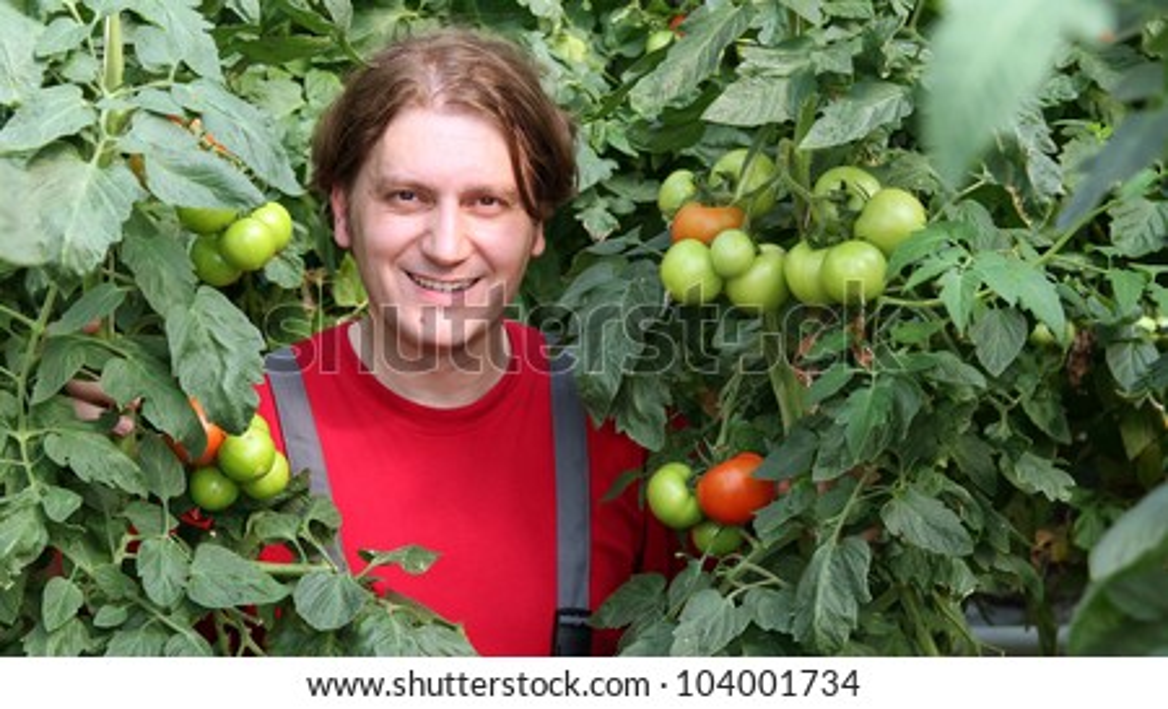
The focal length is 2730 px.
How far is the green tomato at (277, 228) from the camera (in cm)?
182.4
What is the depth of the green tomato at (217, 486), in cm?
179.0
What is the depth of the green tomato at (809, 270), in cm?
171.3
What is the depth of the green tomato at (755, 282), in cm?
174.6
